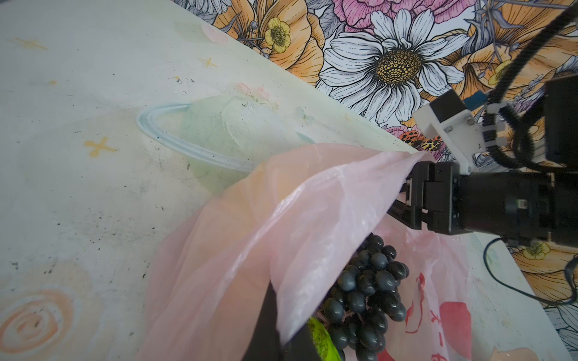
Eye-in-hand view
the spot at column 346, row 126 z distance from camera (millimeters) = 476
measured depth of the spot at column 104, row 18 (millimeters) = 280
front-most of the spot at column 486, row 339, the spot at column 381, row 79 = spot at column 486, row 339
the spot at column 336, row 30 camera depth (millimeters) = 435
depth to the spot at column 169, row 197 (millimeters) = 203
